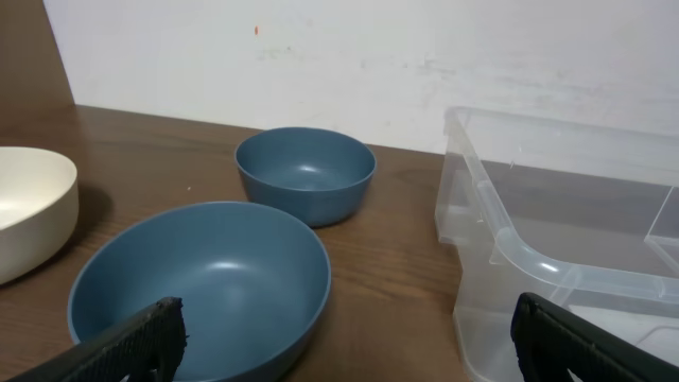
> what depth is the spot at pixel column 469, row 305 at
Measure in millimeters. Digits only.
272
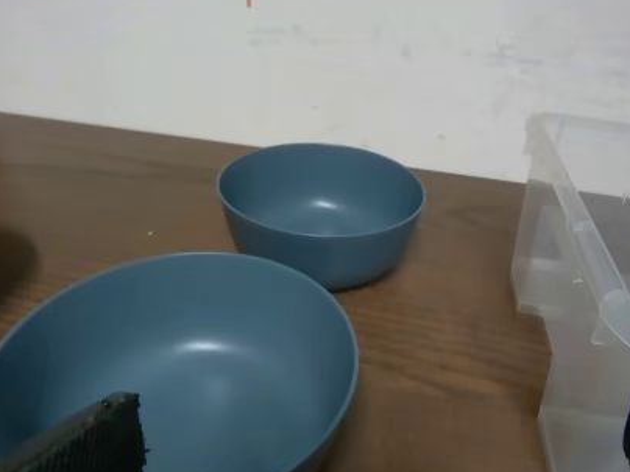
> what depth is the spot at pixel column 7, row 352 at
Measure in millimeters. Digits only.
252
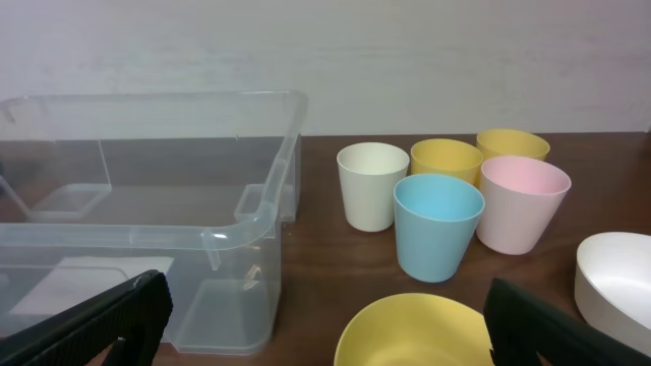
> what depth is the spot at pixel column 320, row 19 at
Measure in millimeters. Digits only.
511
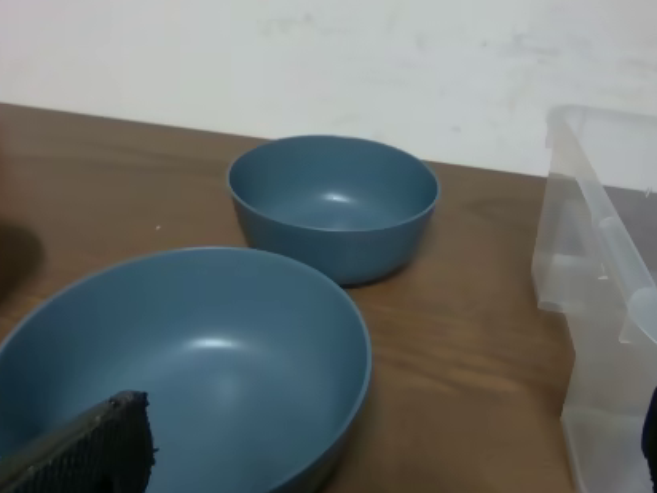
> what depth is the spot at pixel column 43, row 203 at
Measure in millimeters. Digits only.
478
